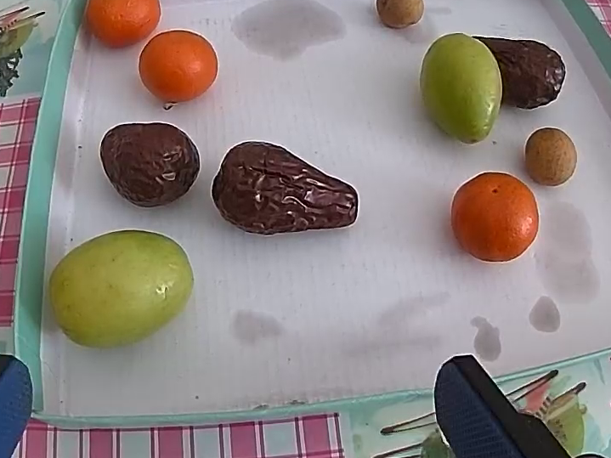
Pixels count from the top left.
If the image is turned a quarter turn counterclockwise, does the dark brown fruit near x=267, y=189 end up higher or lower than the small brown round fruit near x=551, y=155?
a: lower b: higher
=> a
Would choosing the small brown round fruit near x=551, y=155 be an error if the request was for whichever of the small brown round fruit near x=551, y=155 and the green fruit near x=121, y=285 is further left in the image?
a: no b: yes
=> b
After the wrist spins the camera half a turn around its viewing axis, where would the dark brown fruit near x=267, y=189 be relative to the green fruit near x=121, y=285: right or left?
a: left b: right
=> a
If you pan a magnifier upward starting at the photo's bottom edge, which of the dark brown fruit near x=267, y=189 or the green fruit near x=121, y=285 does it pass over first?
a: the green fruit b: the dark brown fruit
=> a
